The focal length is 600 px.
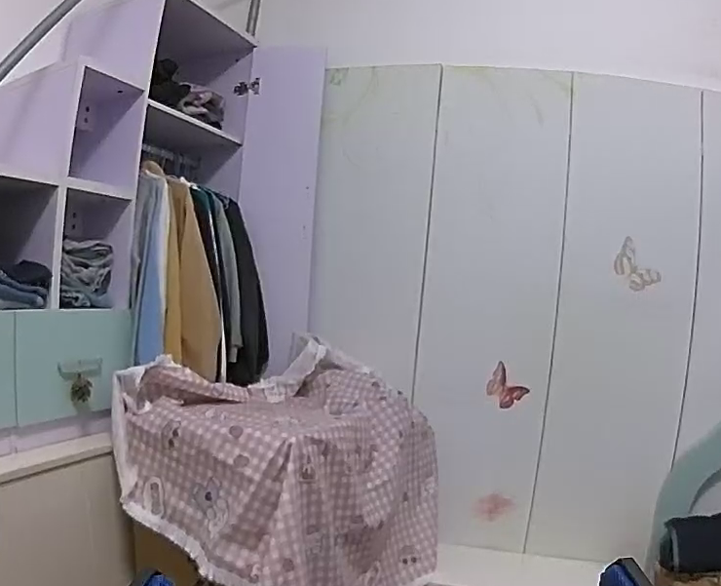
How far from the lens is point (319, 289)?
193.0 centimetres

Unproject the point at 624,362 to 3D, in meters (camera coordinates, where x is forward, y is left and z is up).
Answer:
(1.611, -0.755, -0.176)

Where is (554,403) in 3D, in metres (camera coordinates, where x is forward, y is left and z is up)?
(1.672, -0.566, -0.307)

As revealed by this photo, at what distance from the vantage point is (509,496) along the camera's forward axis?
5.569 feet

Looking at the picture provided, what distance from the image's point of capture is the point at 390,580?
140.2 cm

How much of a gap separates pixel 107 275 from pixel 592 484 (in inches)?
57.93

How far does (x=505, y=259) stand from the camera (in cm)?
174.9

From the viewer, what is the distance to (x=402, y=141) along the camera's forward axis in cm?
187.9

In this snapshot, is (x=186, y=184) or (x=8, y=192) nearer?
(x=8, y=192)

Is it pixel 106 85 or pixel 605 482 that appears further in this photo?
pixel 605 482

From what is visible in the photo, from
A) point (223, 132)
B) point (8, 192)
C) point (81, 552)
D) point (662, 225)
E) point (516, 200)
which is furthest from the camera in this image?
point (223, 132)

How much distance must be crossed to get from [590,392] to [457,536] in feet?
1.995

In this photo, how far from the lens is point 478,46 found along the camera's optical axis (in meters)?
1.830

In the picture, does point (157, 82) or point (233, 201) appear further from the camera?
point (233, 201)

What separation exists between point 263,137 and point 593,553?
1673mm

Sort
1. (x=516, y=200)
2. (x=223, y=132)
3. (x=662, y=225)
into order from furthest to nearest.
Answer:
(x=223, y=132) → (x=516, y=200) → (x=662, y=225)

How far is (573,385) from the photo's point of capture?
1658mm

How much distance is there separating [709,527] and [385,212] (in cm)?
132.1

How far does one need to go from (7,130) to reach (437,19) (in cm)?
135.2

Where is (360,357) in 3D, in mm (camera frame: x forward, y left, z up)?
(1874, -1, -200)

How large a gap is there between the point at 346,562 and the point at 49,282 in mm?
915

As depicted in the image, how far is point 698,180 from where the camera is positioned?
1.565 metres

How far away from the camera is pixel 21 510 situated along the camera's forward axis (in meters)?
0.978
